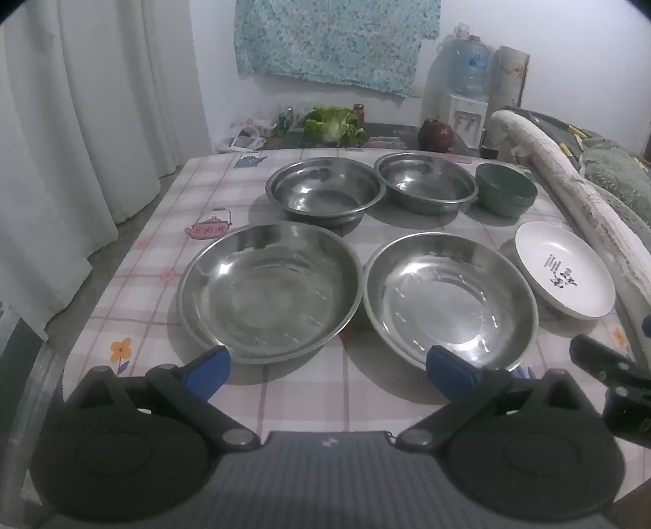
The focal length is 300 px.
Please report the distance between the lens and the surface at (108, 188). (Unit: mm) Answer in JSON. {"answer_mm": 1101}
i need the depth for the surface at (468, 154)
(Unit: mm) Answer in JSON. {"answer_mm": 732}
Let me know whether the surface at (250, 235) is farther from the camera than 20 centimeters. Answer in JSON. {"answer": true}
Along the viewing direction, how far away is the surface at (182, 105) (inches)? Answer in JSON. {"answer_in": 54.8}
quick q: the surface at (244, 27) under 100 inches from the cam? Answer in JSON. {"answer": true}
